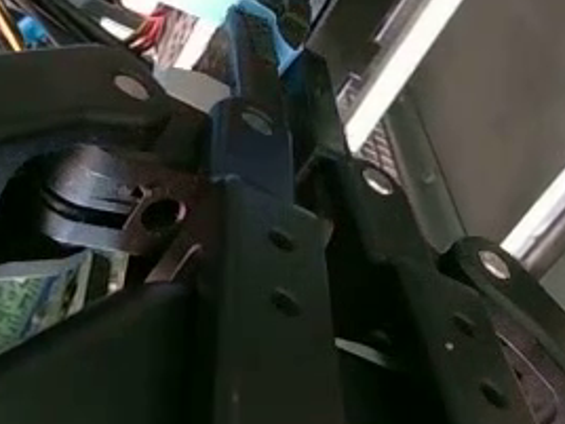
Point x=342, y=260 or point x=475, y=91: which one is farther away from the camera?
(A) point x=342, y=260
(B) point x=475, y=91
(B)
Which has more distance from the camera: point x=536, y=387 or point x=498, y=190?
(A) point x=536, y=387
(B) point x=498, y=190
(B)
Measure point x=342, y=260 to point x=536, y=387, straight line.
28 mm
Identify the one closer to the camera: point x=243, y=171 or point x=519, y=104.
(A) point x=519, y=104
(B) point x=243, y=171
(B)
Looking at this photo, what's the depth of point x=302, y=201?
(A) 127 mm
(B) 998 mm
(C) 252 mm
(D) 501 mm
(A)
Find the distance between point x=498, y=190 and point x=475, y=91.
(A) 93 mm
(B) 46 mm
(B)
